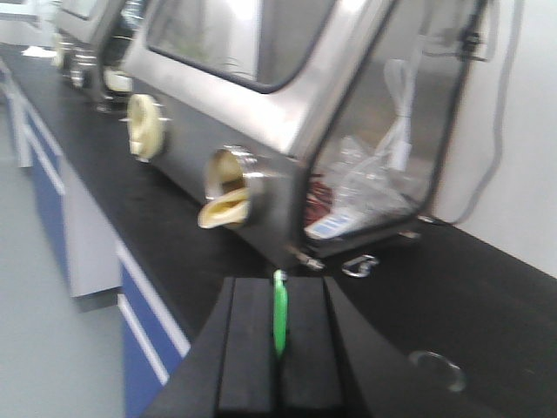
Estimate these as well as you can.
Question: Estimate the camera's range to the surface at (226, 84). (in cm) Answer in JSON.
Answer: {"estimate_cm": 77.1}

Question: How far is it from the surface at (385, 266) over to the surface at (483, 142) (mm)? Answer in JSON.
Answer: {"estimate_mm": 403}

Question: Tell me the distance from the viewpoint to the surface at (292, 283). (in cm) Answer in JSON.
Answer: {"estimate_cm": 11.2}

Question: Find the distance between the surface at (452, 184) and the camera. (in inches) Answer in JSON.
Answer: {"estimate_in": 43.0}

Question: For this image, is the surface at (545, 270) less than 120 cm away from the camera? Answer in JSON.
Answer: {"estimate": true}

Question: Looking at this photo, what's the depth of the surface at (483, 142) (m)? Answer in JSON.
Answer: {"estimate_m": 1.015}

